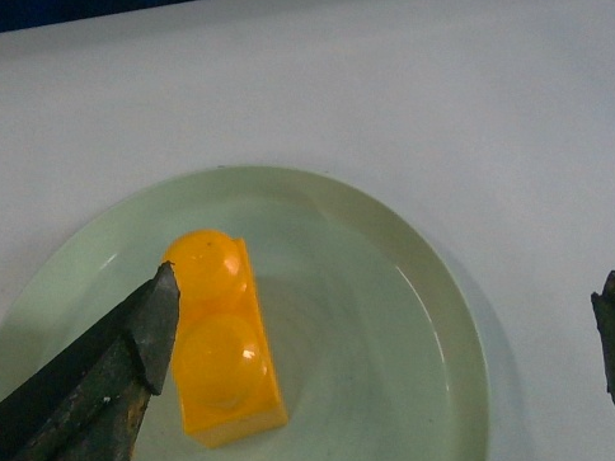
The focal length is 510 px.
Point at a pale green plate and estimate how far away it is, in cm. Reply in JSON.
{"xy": [430, 300], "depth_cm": 21.3}
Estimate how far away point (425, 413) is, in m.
0.192
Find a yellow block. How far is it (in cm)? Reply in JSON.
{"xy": [220, 340], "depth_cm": 15.4}
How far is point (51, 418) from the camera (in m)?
0.066
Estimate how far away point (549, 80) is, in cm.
31.1
